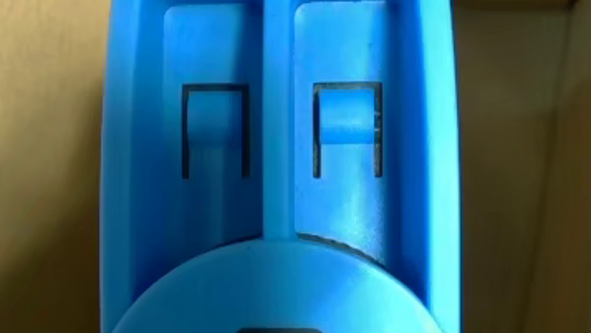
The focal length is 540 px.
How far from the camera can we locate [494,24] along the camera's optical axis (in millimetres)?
165

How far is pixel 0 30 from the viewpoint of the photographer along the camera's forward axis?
0.417 ft

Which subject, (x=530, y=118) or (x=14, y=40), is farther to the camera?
(x=530, y=118)

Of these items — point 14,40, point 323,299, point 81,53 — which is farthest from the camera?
point 81,53

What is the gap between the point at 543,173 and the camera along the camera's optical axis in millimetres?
157

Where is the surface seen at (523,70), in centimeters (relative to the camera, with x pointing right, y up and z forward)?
(6.6, 2.8, 16.1)

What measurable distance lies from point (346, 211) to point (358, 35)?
2.7 cm

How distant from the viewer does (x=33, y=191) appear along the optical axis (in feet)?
0.471

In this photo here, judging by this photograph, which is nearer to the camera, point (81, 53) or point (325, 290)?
point (325, 290)

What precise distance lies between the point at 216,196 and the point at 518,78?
0.377ft

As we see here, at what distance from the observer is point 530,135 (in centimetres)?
15.9

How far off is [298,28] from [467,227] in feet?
0.321

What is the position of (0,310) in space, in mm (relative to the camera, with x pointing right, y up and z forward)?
(-78, -38, 137)

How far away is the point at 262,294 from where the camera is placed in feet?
0.229

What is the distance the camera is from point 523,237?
6.13 inches

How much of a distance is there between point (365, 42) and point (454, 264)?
0.036 meters

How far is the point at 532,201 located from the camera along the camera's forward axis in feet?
0.513

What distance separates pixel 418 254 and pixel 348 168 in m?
0.016

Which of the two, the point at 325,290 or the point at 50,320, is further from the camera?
the point at 50,320

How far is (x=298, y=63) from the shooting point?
0.084 meters

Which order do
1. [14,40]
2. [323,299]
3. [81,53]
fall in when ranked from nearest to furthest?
[323,299], [14,40], [81,53]

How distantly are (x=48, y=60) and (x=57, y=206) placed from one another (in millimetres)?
41

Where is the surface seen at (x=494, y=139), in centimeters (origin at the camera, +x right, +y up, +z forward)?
(5.8, 0.7, 16.1)
